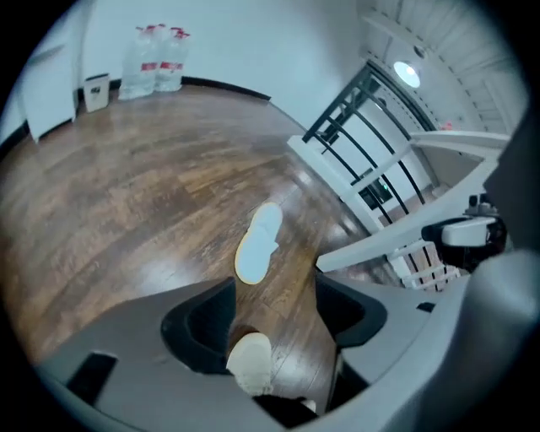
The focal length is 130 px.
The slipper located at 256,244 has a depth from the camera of 0.419 m.
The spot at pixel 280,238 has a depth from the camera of 0.493 m.
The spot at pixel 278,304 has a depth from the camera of 0.355 m.
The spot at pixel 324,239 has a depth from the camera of 0.640 m.
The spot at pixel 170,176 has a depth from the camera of 0.369 m.
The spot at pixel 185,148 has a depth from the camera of 0.458 m.
